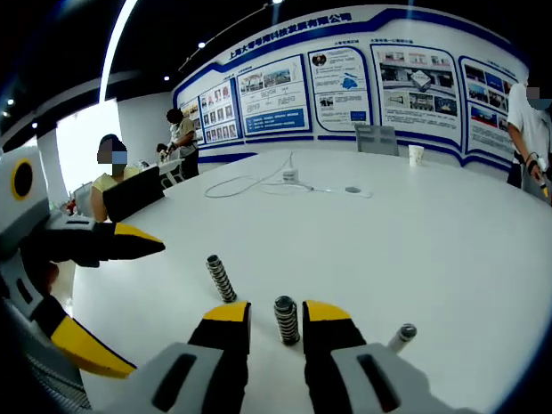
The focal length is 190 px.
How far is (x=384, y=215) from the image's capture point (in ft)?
0.964

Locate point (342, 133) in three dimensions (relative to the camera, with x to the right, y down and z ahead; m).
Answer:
(0.769, -0.858, 1.975)

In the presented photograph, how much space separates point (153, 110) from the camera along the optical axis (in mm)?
3441

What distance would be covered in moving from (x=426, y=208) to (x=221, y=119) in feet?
11.271

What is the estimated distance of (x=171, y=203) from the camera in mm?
510

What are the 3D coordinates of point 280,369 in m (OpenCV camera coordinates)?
(0.003, 0.126, 0.104)

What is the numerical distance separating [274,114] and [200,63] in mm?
2201

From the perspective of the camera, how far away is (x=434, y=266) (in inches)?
6.39

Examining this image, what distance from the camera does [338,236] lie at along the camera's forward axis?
0.856 ft

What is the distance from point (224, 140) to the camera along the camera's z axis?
10.534 ft

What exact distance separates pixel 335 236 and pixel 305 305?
179mm

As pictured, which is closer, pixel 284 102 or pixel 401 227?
pixel 401 227

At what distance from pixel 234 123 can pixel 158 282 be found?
313.3cm

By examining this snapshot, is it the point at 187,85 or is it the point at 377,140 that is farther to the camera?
the point at 187,85

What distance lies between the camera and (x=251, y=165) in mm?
837

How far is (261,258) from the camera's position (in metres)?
0.239

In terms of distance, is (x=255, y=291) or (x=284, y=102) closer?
(x=255, y=291)

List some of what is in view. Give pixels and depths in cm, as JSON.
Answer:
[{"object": "small bare pin", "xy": [401, 334], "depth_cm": 6.8}, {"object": "spring", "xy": [285, 320], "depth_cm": 10.9}]
